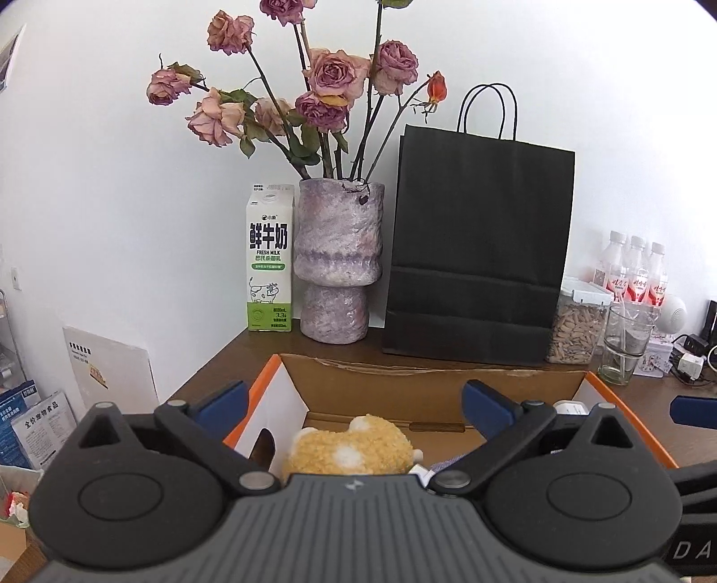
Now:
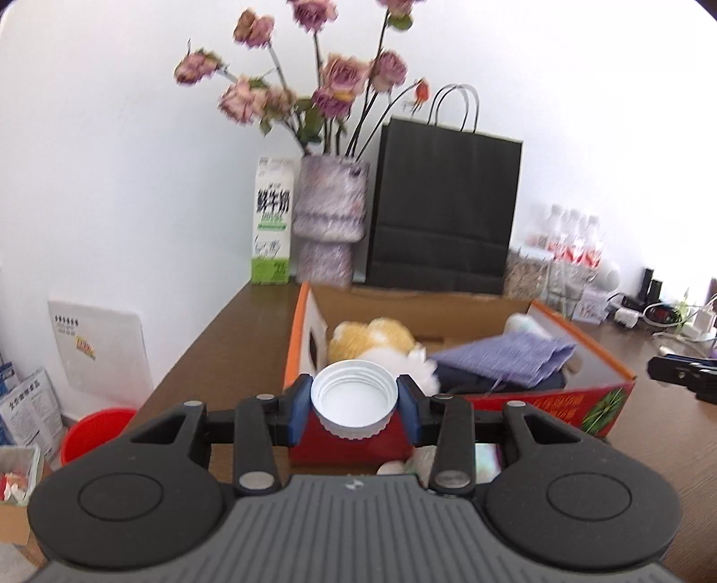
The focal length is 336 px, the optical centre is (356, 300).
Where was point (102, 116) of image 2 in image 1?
[104, 141]
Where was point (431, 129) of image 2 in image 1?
[459, 140]
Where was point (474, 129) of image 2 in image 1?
[513, 138]
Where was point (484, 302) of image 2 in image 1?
[523, 378]
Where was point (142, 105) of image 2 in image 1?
[140, 128]
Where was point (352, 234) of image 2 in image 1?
[361, 276]
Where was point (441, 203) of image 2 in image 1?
[474, 235]
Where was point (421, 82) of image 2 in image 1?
[435, 76]
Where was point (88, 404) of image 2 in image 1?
hidden
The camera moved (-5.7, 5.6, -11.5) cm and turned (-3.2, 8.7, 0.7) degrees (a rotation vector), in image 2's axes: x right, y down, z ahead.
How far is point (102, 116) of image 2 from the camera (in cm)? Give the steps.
In image 1: (104, 141)
Lens distortion: too large to triangulate
Depth by eye ≈ 57.1 cm
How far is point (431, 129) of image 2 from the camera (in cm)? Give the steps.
In image 1: (459, 140)
Lens distortion: too large to triangulate
Depth by eye ≈ 53.1 cm
